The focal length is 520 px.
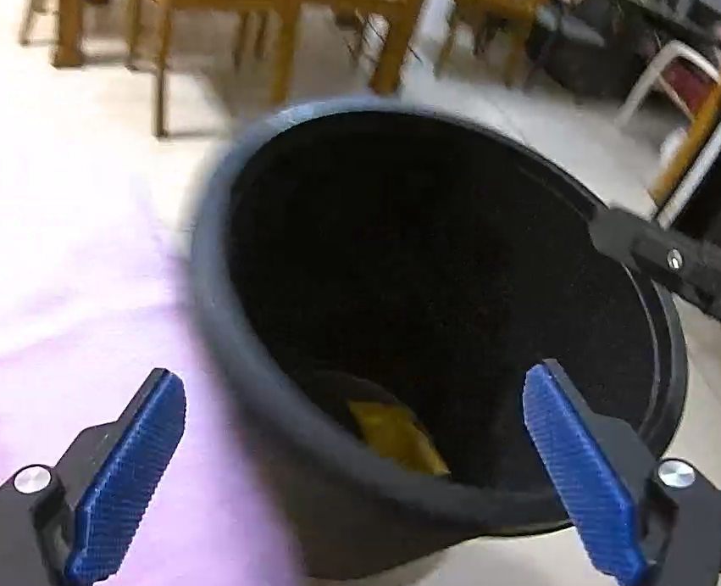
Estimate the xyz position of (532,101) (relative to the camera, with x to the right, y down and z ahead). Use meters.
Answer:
(0.949, -1.030, 2.625)

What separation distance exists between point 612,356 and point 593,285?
0.183ft

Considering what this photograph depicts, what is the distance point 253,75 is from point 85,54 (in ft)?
2.305

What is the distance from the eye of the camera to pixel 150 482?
0.095 metres

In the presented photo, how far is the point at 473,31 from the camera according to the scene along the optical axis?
3058 mm

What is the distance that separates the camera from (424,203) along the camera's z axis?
0.393 meters

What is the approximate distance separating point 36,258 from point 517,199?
0.322 metres

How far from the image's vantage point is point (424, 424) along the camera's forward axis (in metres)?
0.484

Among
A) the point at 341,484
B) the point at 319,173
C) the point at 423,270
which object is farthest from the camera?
the point at 423,270

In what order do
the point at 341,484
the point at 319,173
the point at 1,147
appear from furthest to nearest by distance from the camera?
the point at 1,147 → the point at 319,173 → the point at 341,484

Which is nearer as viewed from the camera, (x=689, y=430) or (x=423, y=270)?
(x=423, y=270)

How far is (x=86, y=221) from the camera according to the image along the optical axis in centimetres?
21.5

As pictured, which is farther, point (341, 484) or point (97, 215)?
point (97, 215)

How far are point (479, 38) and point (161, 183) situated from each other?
2335 millimetres

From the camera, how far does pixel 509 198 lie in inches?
15.01

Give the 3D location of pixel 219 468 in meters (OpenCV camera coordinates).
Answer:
(-0.047, 0.059, 0.164)

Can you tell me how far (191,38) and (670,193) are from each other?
211.7cm

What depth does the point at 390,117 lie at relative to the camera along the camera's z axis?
34.2 cm

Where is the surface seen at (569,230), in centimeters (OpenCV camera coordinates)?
(15.4, -4.3, 36.1)

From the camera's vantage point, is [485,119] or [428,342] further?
[485,119]

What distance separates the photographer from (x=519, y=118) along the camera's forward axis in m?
2.392

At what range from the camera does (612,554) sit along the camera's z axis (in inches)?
2.72

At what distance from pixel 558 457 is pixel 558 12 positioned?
3.000 meters
